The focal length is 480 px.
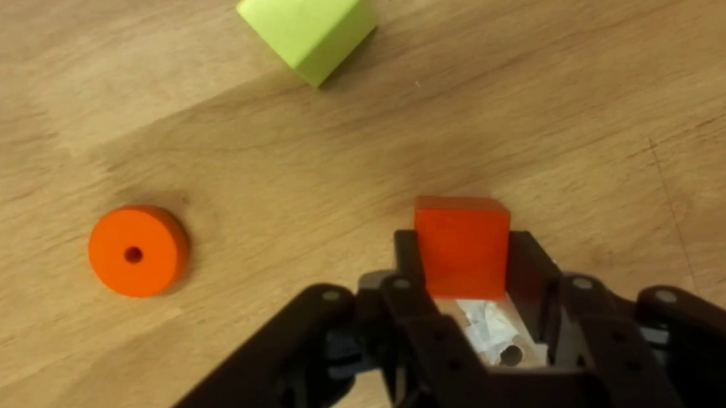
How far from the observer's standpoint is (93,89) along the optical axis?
7.49 inches

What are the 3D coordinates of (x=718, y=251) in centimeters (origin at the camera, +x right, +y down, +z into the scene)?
(14.3, 1.9, 19.0)

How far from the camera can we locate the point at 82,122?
0.192m

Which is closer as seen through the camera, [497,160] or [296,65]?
[296,65]

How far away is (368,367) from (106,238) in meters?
0.123

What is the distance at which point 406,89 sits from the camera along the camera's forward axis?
18.5 cm

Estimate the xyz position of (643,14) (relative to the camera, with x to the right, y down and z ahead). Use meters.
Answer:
(0.105, -0.071, 0.177)

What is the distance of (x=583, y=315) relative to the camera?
0.360 feet

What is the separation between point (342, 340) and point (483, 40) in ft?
0.414

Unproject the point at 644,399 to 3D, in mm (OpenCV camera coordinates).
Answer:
(46, 32, 77)

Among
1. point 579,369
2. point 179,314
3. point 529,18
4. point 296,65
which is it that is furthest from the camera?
point 179,314

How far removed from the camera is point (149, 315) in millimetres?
203

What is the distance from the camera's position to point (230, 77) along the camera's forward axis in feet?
0.614

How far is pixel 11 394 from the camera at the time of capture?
211mm

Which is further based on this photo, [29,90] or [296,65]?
[29,90]

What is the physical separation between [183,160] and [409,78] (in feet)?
0.311

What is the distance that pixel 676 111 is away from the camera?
182mm

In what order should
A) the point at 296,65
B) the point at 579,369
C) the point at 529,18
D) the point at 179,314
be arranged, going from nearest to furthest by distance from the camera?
the point at 579,369 → the point at 296,65 → the point at 529,18 → the point at 179,314

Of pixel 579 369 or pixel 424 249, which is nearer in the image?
pixel 579 369

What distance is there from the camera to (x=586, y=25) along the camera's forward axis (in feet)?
0.587

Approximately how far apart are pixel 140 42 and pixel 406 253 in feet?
0.432

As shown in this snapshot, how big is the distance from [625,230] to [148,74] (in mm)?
198

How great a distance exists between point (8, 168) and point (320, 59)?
136 millimetres
